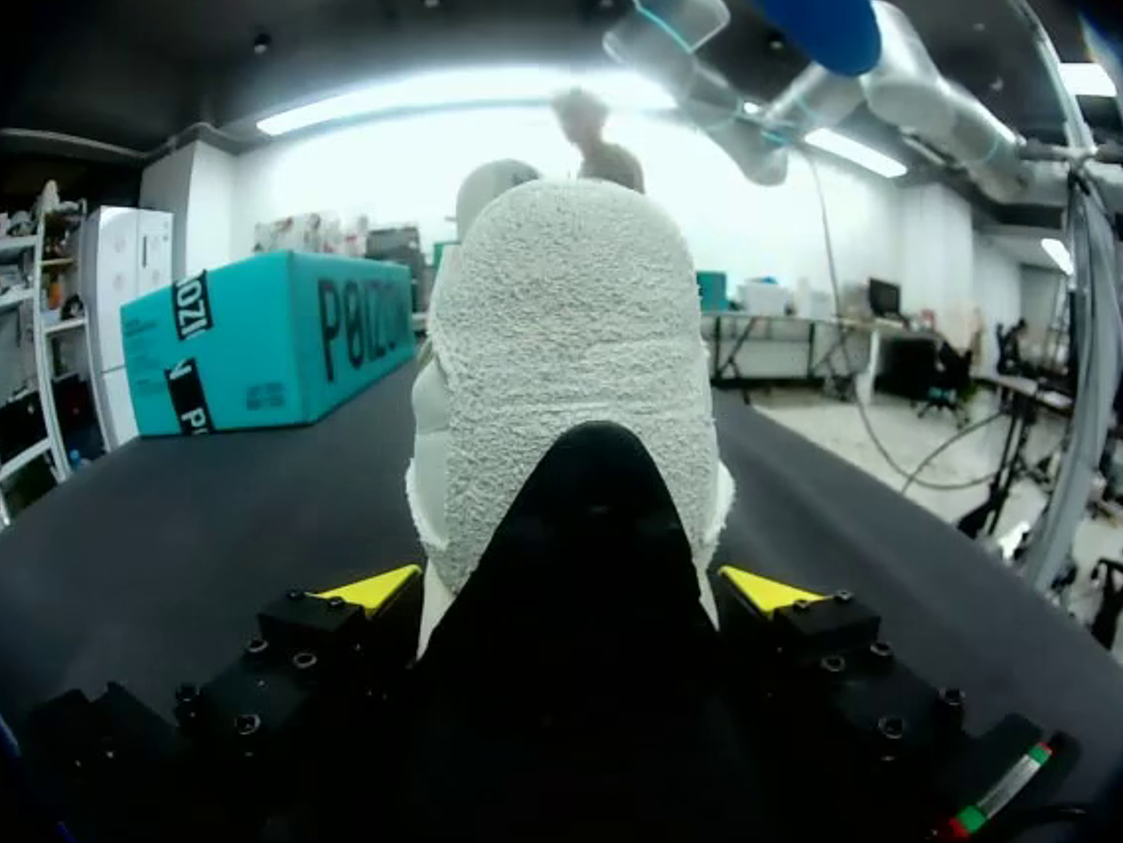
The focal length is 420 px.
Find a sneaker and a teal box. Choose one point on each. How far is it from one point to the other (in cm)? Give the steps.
Sneaker: pixel (571, 372), depth ≈ 7.9 cm
Teal box: pixel (275, 340), depth ≈ 29.0 cm
Offset in the image plane ≈ 26.4 cm
Depth offset = 29.0 − 7.9 = 21.1 cm
Total distance = √(offset in the image plane² + depth offset²) = √(26.4² + 21.1²) = 33.8 cm
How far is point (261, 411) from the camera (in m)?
0.307
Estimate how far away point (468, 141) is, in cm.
265.1
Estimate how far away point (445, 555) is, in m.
0.081
